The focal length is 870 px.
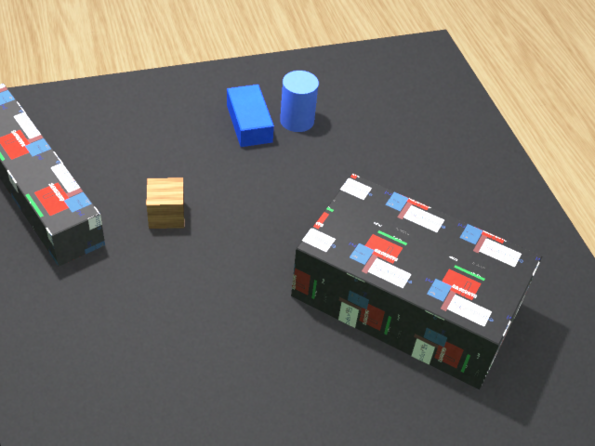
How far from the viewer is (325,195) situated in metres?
0.765

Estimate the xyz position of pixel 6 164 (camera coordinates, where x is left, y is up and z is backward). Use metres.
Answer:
(0.241, 0.048, -0.709)

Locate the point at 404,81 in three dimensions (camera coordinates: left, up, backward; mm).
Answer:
(-108, 143, -876)

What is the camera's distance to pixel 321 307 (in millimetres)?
678

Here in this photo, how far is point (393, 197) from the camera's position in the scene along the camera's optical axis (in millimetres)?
685

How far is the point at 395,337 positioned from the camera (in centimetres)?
65.5

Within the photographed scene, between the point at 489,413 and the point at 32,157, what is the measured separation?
0.417 m

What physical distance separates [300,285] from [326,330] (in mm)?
40

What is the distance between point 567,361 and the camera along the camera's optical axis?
668mm

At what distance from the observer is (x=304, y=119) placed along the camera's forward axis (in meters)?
0.806

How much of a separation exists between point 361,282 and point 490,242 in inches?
4.22

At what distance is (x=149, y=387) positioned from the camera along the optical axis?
0.627 meters

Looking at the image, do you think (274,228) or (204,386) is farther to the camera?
(274,228)

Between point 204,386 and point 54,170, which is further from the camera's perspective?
point 54,170

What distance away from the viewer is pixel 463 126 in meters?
0.837

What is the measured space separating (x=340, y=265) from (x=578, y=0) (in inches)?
73.97

